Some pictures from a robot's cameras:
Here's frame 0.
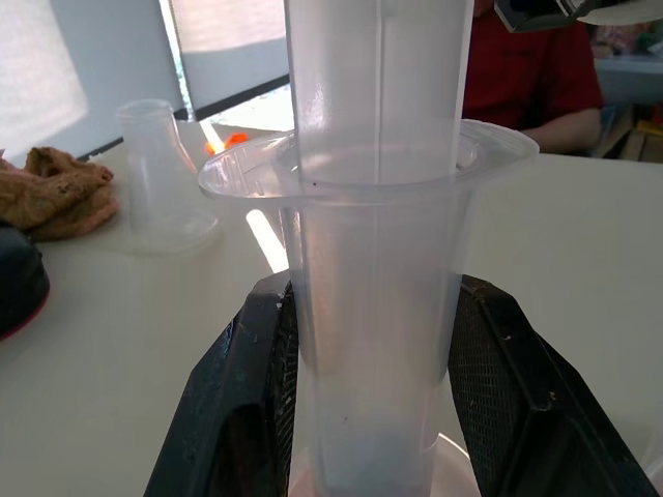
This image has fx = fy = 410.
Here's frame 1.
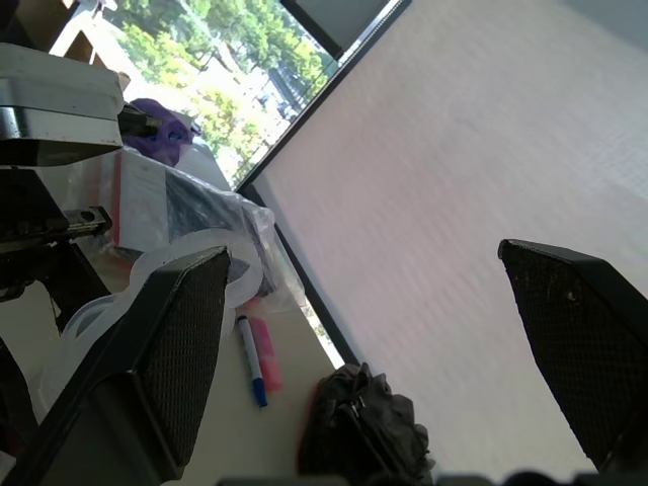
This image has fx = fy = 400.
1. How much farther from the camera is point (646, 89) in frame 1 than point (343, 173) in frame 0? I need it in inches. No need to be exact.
21 in
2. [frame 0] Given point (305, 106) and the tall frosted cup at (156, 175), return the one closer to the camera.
Point (305, 106)
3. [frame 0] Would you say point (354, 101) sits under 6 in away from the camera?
Yep
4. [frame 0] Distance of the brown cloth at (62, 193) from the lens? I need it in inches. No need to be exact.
Approx. 17 in
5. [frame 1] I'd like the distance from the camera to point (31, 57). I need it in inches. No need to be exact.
Approx. 5 in
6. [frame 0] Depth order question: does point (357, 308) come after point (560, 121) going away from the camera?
Nope
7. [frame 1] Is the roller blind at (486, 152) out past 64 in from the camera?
Nope
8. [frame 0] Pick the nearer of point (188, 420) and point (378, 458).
Point (188, 420)
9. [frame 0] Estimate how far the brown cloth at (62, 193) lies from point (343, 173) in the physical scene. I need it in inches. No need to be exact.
Approx. 18 in
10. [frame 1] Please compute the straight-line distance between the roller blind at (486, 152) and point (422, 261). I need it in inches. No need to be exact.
Approx. 9 in
